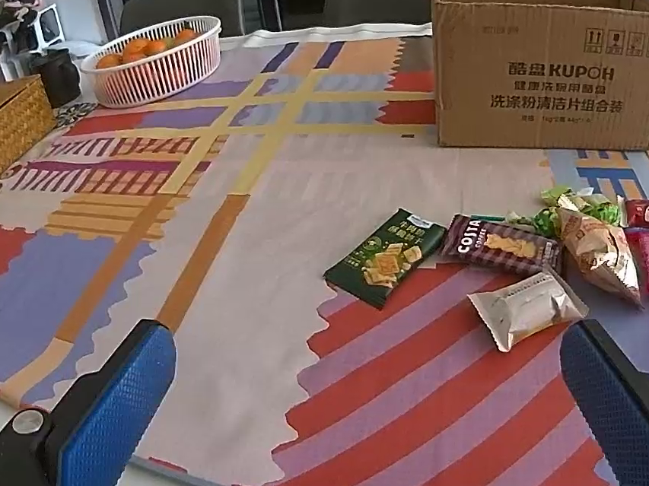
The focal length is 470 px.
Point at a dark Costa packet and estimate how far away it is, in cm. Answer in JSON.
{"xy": [472, 242], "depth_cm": 33.1}
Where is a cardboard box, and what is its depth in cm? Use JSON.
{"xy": [539, 59], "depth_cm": 38.9}
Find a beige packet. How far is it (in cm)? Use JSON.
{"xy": [535, 303], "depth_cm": 26.6}
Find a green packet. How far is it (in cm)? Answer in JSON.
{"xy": [370, 272], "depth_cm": 32.5}
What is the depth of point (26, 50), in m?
1.699
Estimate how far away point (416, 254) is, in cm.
33.2
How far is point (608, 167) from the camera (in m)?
0.413
